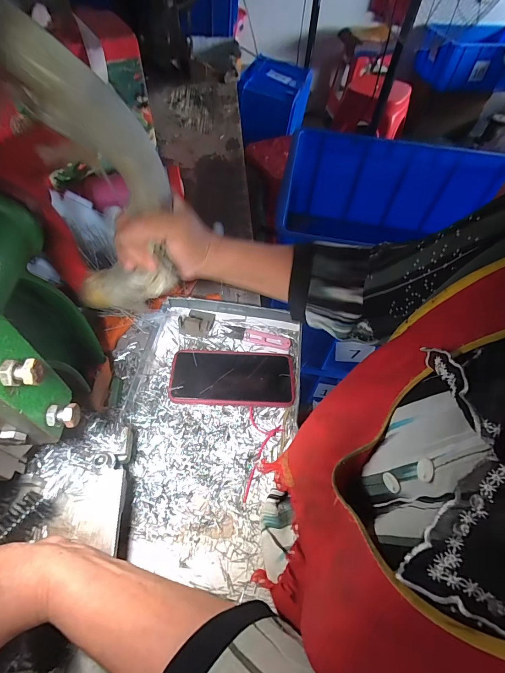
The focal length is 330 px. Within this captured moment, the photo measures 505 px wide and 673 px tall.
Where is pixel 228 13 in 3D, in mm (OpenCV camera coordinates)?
(-85, -1141, 1172)

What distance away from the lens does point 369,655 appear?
0.157m

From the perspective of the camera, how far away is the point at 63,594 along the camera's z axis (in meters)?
0.214

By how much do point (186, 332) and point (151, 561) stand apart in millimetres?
281

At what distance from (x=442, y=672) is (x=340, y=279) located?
0.299m

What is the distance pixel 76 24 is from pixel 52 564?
0.667 m

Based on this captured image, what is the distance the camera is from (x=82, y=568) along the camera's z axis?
0.229 metres

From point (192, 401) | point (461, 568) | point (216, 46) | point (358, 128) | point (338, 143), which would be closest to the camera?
point (461, 568)

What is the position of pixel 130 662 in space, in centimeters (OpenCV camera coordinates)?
(-7.4, 19.8, 20.1)

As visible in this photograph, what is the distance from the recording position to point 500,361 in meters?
0.166

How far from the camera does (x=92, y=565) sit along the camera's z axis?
23.4cm

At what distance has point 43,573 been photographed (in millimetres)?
220

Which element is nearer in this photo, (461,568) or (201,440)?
(461,568)

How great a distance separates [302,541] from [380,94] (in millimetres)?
1986

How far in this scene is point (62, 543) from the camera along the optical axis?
0.251 m

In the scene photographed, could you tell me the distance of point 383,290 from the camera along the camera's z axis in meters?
0.330

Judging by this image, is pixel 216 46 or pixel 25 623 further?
pixel 216 46

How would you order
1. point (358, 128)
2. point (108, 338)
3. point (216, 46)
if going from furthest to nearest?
point (358, 128) > point (216, 46) > point (108, 338)

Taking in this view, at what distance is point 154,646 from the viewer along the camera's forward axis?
0.203 m

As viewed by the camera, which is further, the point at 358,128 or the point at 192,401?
the point at 358,128

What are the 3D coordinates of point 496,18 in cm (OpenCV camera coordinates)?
(136.2, -178.3, 185.5)

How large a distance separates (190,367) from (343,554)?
0.939 ft

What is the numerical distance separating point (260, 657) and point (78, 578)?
12.8 centimetres
